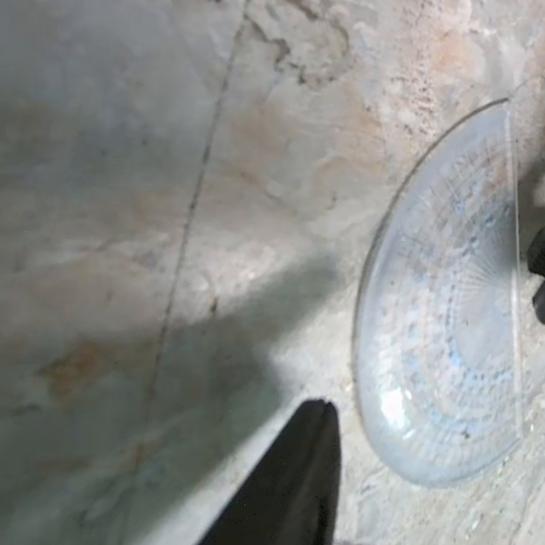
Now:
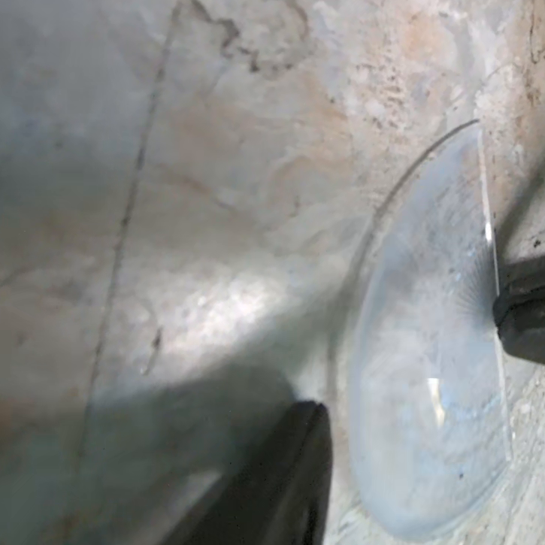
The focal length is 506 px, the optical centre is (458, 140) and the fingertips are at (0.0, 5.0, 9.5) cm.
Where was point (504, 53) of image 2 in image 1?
[533, 67]
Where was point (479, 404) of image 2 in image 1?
[493, 374]
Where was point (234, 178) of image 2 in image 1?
[281, 174]
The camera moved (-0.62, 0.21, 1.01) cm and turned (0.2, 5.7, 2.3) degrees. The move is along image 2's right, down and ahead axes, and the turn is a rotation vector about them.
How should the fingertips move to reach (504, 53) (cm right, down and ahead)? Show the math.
Same point in image 1: (533, 67)
Lens distortion: small
Without the rotation = (533, 67) rotated by (-0.2, -5.7, -2.3) degrees = (479, 68)
Disparity in x = 479 − 504 = -25 px
Pixels from centre = 479 − 458 = 21 px
Depth = (focal length × move right − pixels from centre × move ahead) ÷ disparity = (506 × (-0.62) − 21 × 1.01) ÷ (-25) = (-313.72 − 21.21) ÷ (-25) = -334.93 ÷ (-25) = 13.4 cm
Right of the camera ≈ 1.2 cm
Down from the camera ≈ -2.1 cm
From the fingertips = (right, down, depth) − fingertips = (1.2, -2.1, 13.4) − (0.0, 5.0, 9.5) = (1.2, -7.1, 3.9) cm
Between the fingers? no
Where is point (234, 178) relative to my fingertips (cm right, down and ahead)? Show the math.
Same point in image 1: (281, 174)
Lens distortion: small
Without the rotation = (281, 174) rotated by (-0.2, -5.7, -2.3) degrees = (224, 186)
Disparity in x = 224 − 234 = -10 px
Pixels from centre = 224 − 458 = -234 px
Depth = (focal length × move right − pixels from centre × move ahead) ÷ disparity = (506 × (-0.62) − (-234) × 1.01) ÷ (-10) = (-313.72 − (-236.34)) ÷ (-10) = -77.38 ÷ (-10) = 7.7 cm
Right of the camera = (x − centre x) × depth ÷ focal length = (234 − 458) × 7.7 ÷ 506 = -3.4 cm
Down from the camera = (y − centre y) × depth ÷ focal length = (178 − 140) × 7.7 ÷ 506 = 0.6 cm
From the fingertips = (right, down, depth) − fingertips = (-3.4, 0.6, 7.7) − (0.0, 5.0, 9.5) = (-3.4, -4.4, -1.8) cm
Between the fingers? no
